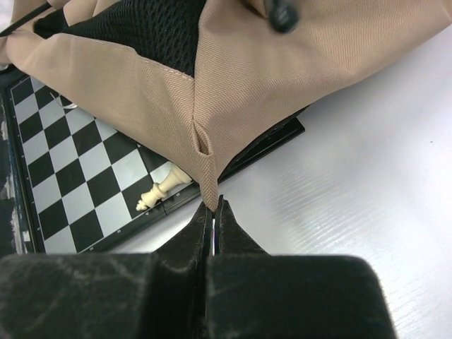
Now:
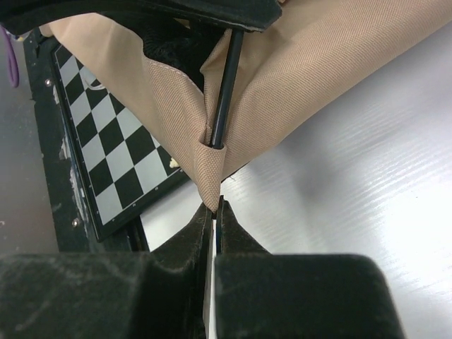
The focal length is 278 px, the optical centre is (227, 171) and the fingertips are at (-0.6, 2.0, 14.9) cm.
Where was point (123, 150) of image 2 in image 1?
[84, 192]
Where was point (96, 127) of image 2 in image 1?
[53, 167]
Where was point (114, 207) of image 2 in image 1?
[66, 251]
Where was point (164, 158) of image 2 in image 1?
[129, 201]
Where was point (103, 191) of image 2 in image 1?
[55, 233]
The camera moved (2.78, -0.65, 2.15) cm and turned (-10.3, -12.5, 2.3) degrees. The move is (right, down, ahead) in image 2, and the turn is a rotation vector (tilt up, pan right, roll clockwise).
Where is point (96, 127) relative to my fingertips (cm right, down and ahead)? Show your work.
In image 1: (53, 167)
Lens distortion: small
Corrected for the turn = (53, 167) rotated by (10.3, 12.5, -2.3) degrees = (125, 124)
Parallax in x = 125 - 96 = 29 px
Pixels from centre = 125 - 227 = -102 px
Depth = (focal length × move right - pixels from centre × move ahead) / parallax = (278 × 2.78 - (-102) × 2.15) / 29 = (772.84 - (-219.3)) / 29 = 992.14 / 29 = 34.2 cm
Right of the camera ≈ -16.3 cm
Down from the camera ≈ -5.4 cm
Offset = (right, down, depth) - fingertips = (-16.3, -5.4, 34.2) - (-0.6, 2.0, 14.9) = (-15.7, -7.4, 19.3) cm
Between the fingers? no
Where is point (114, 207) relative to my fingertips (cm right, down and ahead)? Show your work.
In image 1: (66, 251)
Lens distortion: small
Corrected for the turn = (66, 251) rotated by (10.3, 12.5, -2.3) degrees = (145, 199)
Parallax in x = 145 - 114 = 31 px
Pixels from centre = 145 - 227 = -82 px
Depth = (focal length × move right - pixels from centre × move ahead) / parallax = (278 × 2.78 - (-82) × 2.15) / 31 = (772.84 - (-176.3)) / 31 = 949.14 / 31 = 30.6 cm
Right of the camera ≈ -12.6 cm
Down from the camera ≈ 4.0 cm
Offset = (right, down, depth) - fingertips = (-12.6, 4.0, 30.6) - (-0.6, 2.0, 14.9) = (-12.0, 2.0, 15.7) cm
Between the fingers? no
